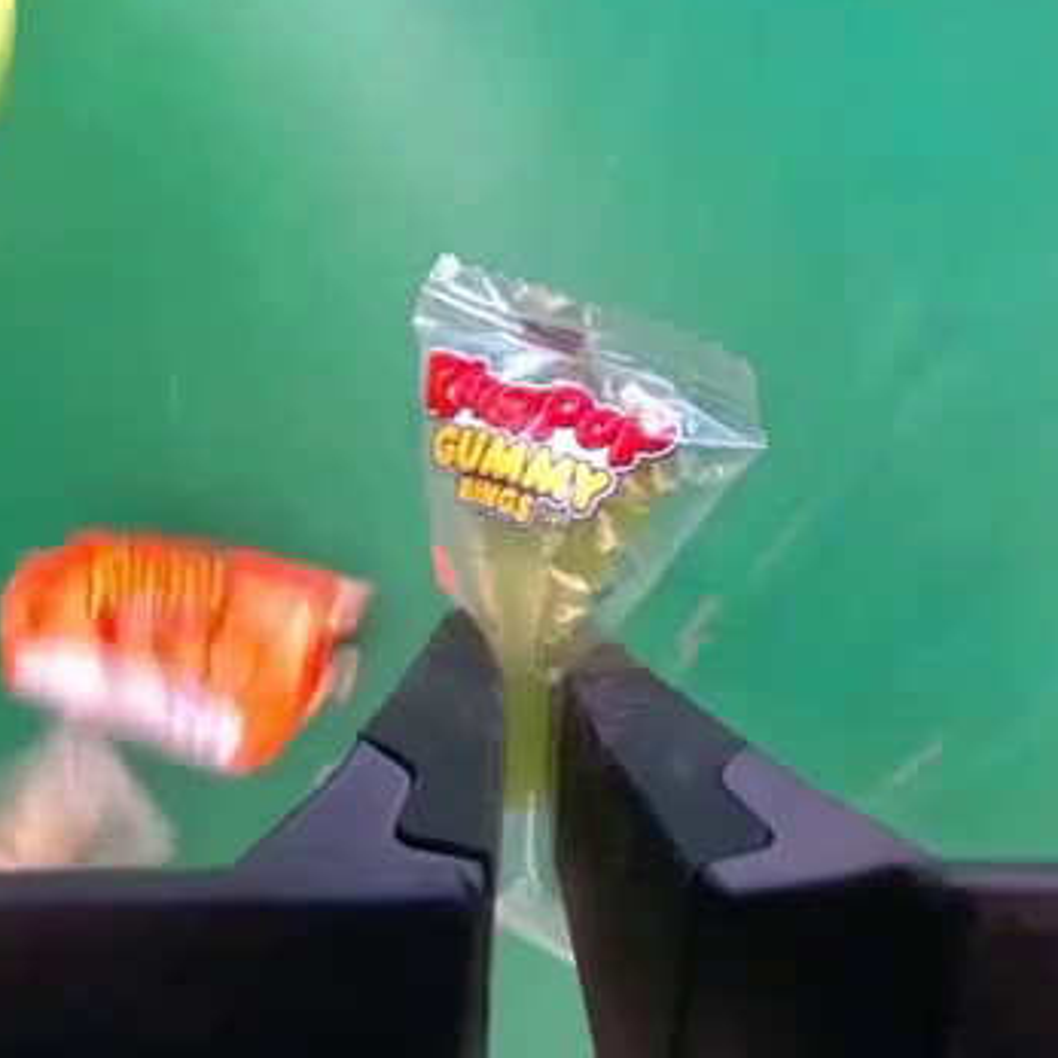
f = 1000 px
Query: To make 'the orange-wrapped candy near (172, 635) is ___ the camera than the packet near (593, 413)' true, which would you put in the blank, closer to or farther from?
Result: Farther from.
Query: If the robot must leave behind whichever item appears nearer the bottom of the photo, which of the orange-wrapped candy near (172, 635) or the packet near (593, 413) does it take?
Result: The packet.
Query: If this photo were rotated 180 degrees, which side of the packet near (593, 413) would the orange-wrapped candy near (172, 635) be on: left or right?
Result: Right.
Query: If this photo were rotated 90 degrees clockwise, would the orange-wrapped candy near (172, 635) be above or below the packet near (593, 413)?
Result: Above.
